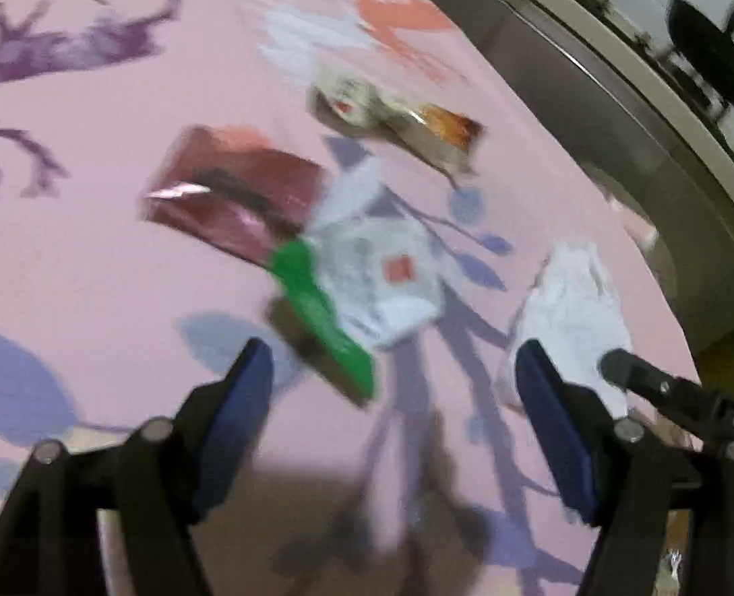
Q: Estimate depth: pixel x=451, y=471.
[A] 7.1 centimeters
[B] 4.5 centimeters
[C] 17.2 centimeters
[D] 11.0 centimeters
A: [C]
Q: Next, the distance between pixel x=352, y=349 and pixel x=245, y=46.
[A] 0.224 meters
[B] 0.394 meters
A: [A]
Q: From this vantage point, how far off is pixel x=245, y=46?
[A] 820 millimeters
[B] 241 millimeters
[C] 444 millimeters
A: [B]
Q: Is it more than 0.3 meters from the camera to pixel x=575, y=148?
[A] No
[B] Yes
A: [B]
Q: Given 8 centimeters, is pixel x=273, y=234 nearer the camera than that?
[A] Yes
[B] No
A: [B]
